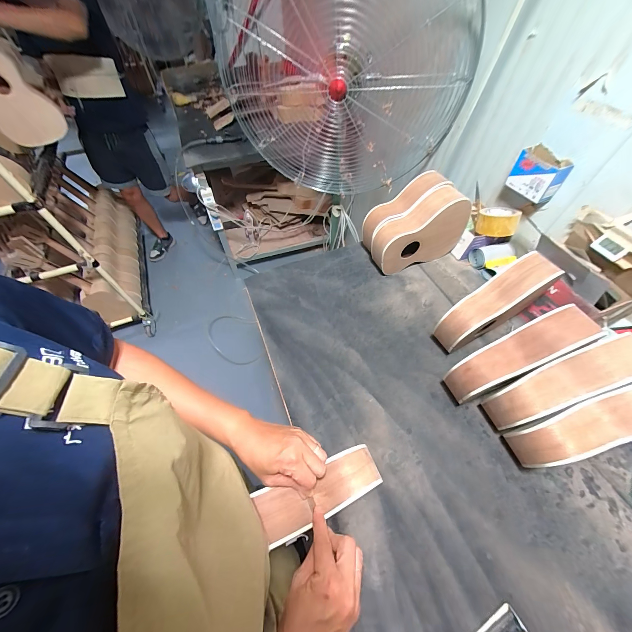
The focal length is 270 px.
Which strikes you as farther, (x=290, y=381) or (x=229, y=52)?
(x=229, y=52)

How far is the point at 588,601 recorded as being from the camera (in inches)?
16.71

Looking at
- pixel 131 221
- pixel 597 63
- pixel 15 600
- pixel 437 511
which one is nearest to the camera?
pixel 15 600

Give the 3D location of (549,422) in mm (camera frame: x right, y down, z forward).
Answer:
(384, 175, 439)

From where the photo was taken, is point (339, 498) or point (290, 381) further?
point (290, 381)

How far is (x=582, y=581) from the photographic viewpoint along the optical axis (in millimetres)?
436

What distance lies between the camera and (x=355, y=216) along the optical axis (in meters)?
1.715

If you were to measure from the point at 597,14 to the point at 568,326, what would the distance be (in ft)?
2.053

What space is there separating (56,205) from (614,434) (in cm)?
214.3

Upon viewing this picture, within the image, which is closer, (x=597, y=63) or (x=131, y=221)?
(x=597, y=63)

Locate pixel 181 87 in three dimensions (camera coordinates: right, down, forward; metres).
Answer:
(-0.752, -1.277, 1.493)

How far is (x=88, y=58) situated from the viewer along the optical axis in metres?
1.033

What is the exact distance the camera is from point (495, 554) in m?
0.457

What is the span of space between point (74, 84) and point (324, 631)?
5.949ft

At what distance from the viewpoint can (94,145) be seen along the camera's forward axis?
1322 millimetres

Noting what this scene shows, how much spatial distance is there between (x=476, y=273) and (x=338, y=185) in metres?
0.657

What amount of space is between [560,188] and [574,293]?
0.903ft

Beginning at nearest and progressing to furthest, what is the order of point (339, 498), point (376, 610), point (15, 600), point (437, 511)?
1. point (15, 600)
2. point (339, 498)
3. point (376, 610)
4. point (437, 511)

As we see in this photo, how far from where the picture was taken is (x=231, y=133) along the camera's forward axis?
126.0cm

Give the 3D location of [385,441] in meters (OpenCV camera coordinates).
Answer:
(0.145, 0.260, 0.556)

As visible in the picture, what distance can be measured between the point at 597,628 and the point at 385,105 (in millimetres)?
1256

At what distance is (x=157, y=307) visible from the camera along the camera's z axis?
1771 mm

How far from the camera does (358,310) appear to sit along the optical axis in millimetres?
730
